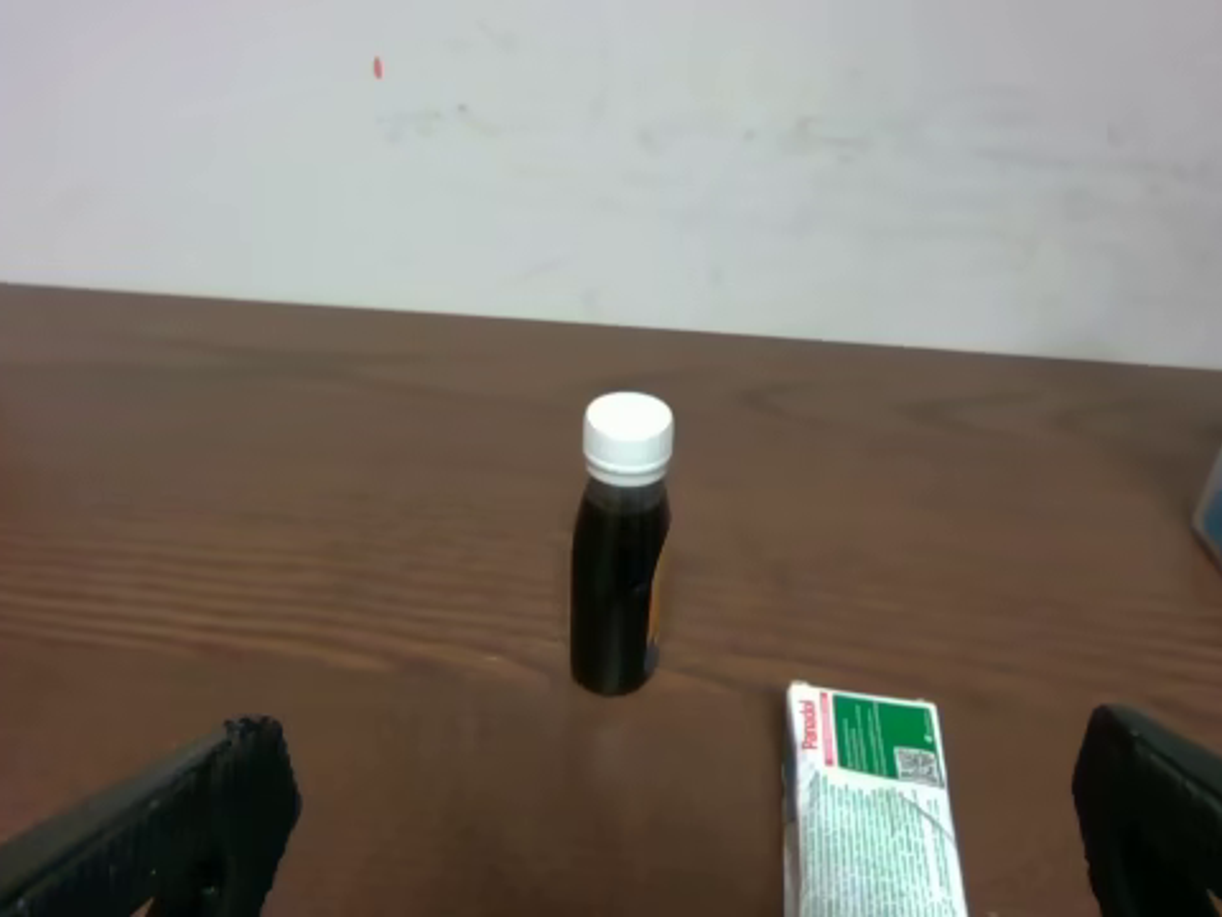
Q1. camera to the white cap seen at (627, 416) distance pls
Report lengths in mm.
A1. Approximately 271 mm.

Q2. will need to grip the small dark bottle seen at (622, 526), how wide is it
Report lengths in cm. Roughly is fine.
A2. That'd be about 3 cm.

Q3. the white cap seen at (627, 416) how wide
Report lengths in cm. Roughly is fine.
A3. That'd be about 3 cm.

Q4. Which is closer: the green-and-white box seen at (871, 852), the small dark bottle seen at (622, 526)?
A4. The nearer one is the green-and-white box.

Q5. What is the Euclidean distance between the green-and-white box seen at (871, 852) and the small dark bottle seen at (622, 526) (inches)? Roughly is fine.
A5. Looks like 5 in.

